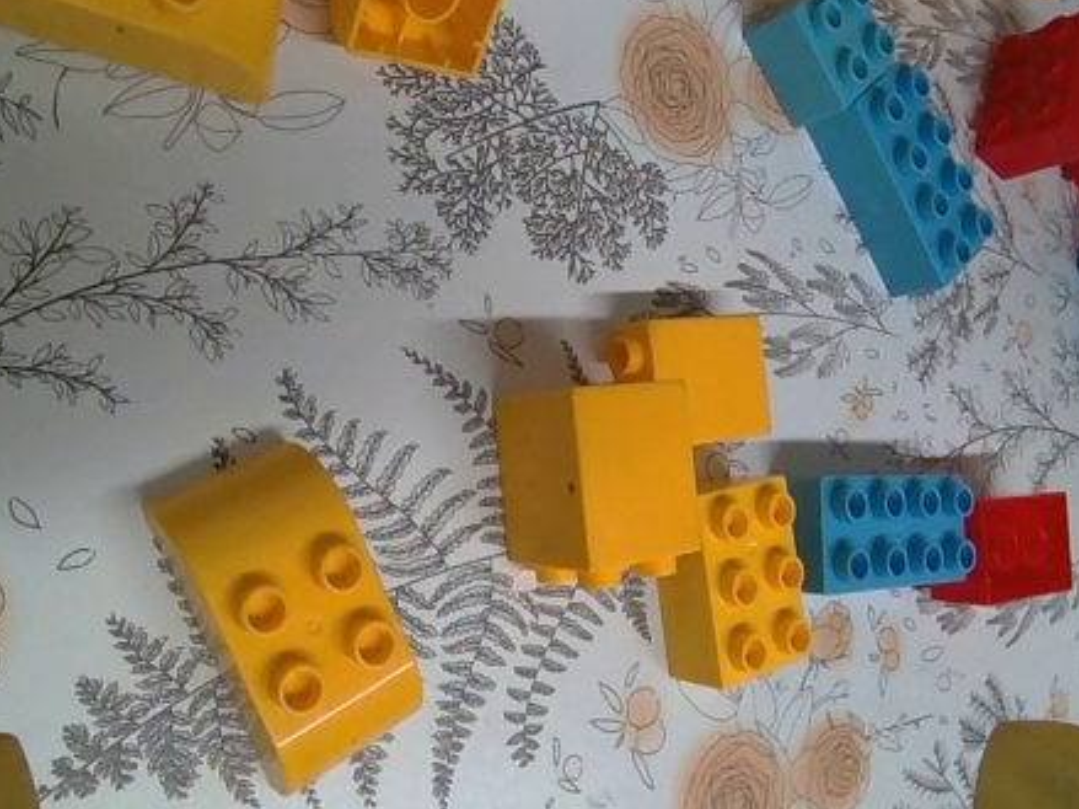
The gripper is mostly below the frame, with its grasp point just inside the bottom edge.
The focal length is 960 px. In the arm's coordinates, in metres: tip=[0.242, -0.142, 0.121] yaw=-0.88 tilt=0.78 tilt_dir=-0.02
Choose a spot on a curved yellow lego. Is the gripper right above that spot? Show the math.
Curved yellow lego: at (288, 608)
Where the gripper would land: (234, 665)
Offset right in the picture ≈ 0.008 m
Offset up in the picture ≈ 0.010 m
Picture right, in the arm's axes = (cos(yaw), sin(yaw)) = (cos(-0.88), sin(-0.88)) = (0.637, -0.771)
Picture up, in the arm's axes = (-sin(yaw), cos(yaw)) = (0.771, 0.637)
Move = offset right × picture right + offset up × picture up = 0.008 × (0.637, -0.771) + 0.010 × (0.771, 0.637) = (0.013, 0.000) m
New position = tip + move = (0.242, -0.142) + (0.013, 0.000) = (0.255, -0.142) m
Distance to move = √(0.013² + 0.000²) = 0.013 m
Lined up (within 0.02 m)? 0.013 < 0.02, so yes
